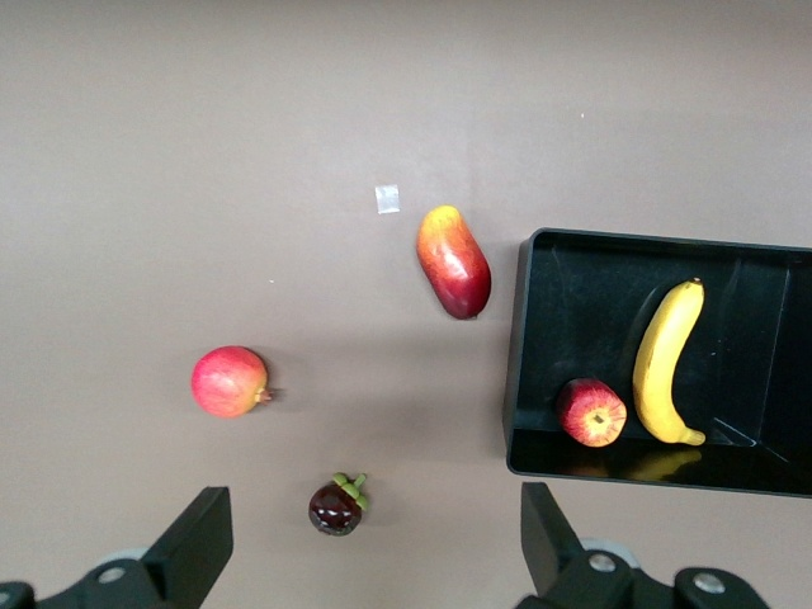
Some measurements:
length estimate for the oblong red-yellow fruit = 11.6 cm
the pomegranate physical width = 7.9 cm
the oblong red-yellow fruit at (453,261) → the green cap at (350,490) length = 28.6 cm
